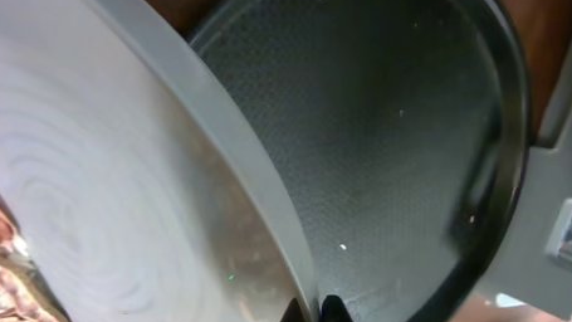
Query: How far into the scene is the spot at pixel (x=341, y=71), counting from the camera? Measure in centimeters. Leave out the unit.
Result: 27.8
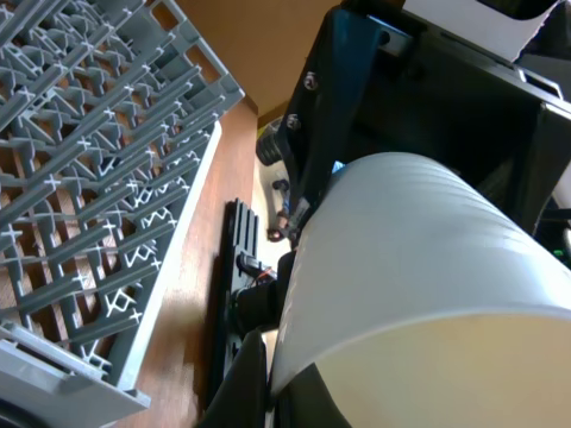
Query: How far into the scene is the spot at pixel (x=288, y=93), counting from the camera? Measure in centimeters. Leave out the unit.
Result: 88.8
